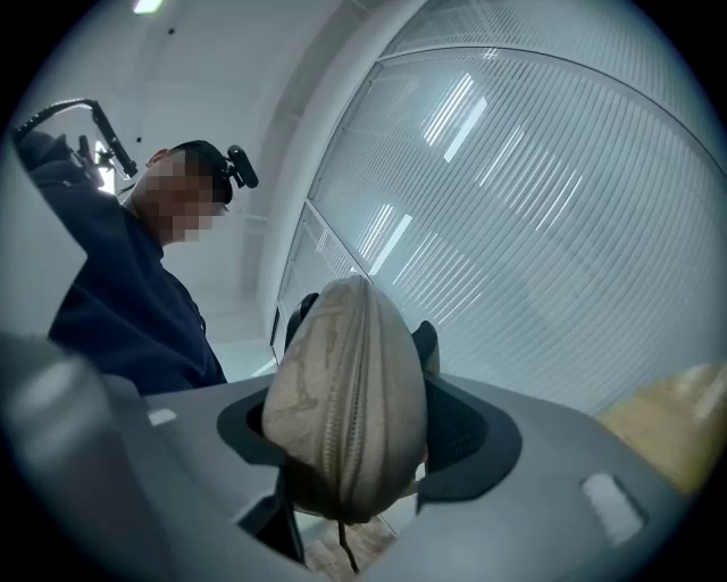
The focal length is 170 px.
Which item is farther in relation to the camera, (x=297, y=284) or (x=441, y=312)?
(x=297, y=284)

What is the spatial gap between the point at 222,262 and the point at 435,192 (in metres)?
2.809

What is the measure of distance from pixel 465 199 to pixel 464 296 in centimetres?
27.2

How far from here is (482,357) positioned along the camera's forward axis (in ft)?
1.280

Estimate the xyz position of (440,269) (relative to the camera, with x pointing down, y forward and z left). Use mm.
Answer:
(-57, 483, -223)

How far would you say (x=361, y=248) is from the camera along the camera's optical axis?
2.434 ft

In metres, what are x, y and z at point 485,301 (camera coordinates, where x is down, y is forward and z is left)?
(0.033, 0.389, -0.311)

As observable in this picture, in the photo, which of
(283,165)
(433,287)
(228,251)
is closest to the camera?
(433,287)

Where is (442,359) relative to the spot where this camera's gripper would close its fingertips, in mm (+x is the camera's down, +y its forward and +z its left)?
(163, 371, -243)

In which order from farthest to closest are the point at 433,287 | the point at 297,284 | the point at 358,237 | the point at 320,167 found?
the point at 297,284
the point at 320,167
the point at 358,237
the point at 433,287

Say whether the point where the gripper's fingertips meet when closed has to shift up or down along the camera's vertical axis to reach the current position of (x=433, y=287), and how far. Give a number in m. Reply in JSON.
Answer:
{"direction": "up", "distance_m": 0.060}

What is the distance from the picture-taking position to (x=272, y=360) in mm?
2130

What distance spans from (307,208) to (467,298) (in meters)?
1.208

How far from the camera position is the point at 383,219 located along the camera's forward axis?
2.109 ft

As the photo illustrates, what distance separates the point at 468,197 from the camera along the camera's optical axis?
402 millimetres

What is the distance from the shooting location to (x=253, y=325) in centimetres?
240.8

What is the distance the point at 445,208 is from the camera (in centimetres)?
45.7

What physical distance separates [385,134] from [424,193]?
0.397 m

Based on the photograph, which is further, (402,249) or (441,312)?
(402,249)

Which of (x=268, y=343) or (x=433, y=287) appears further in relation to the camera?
(x=268, y=343)

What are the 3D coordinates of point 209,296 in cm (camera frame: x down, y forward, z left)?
(11.5, 225.9, 256.7)

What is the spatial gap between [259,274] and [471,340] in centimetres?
288.9

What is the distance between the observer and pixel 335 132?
883 millimetres

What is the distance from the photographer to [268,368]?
2.032 meters

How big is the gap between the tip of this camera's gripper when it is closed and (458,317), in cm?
43.3

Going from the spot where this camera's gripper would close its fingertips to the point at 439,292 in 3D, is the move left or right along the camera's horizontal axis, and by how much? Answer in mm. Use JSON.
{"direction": "right", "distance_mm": 228}

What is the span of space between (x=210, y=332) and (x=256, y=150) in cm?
254.5
